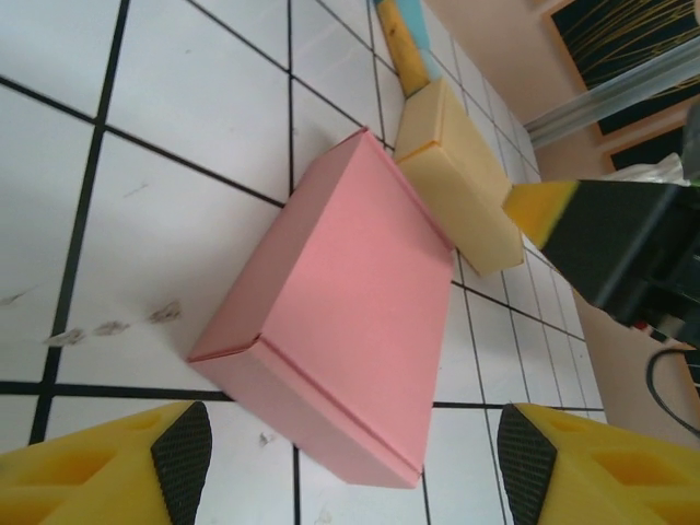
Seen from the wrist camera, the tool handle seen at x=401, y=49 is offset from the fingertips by 4.7 cm right.
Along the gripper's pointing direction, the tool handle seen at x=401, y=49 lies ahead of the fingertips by 38.0 cm.
